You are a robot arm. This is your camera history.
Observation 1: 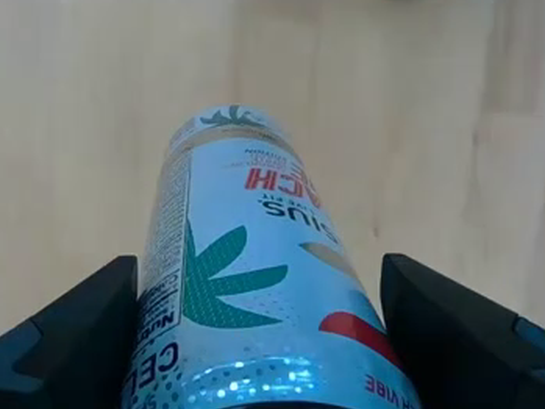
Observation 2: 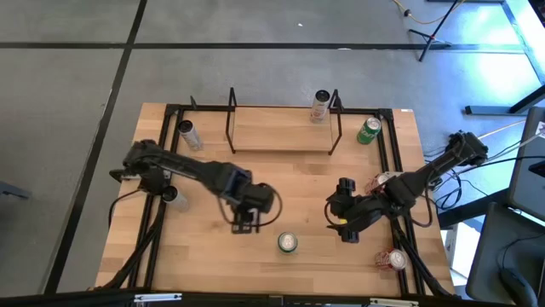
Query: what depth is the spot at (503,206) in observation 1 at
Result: roughly 31.5 cm
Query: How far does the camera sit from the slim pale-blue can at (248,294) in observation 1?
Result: roughly 9.0 cm
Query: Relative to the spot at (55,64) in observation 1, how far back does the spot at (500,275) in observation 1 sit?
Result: roughly 6.7 cm
